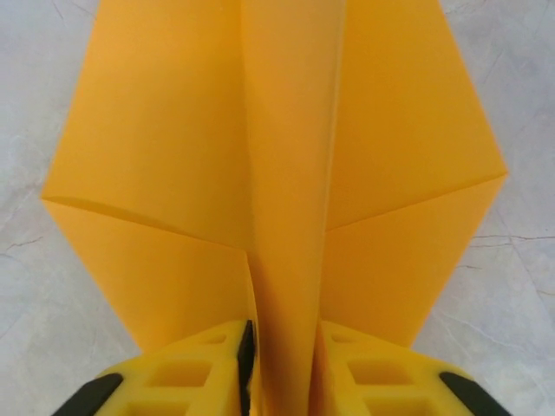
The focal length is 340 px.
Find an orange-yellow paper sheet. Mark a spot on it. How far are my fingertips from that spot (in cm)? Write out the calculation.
Where the fingertips would meet: pixel (278, 337), depth ≈ 9.3 cm
Orange-yellow paper sheet: pixel (297, 149), depth ≈ 8.7 cm
Forward = object depth − fingertip depth = 8.7 − 9.3 = -0.6 cm
Right of the fingertips ≈ 0.5 cm
Down from the fingertips ≈ -5.0 cm
Distance = √(forward² + right² + down²) = √((-0.6)² + 0.5² + (-5.0)²) = 5.1 cm
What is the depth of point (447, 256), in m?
0.09
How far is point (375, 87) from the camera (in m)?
0.09
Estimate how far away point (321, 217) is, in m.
0.09
